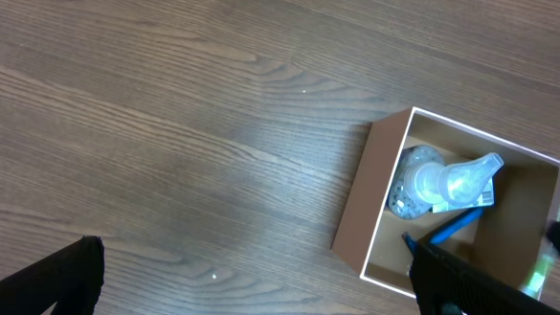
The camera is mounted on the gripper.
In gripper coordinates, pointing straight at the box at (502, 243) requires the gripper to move down.
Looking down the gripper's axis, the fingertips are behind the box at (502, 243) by 0.215 m.
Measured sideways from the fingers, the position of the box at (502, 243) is 0.296 m to the right.
